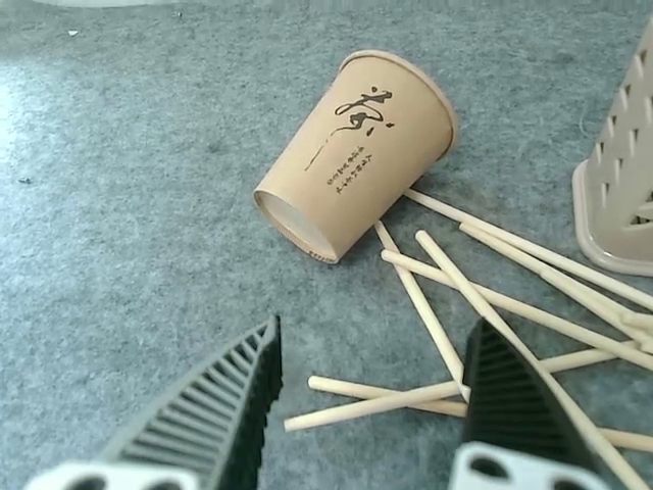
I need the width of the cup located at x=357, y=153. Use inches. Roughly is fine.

2

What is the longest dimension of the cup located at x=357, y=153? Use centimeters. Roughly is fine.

10

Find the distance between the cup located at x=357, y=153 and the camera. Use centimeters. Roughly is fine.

19

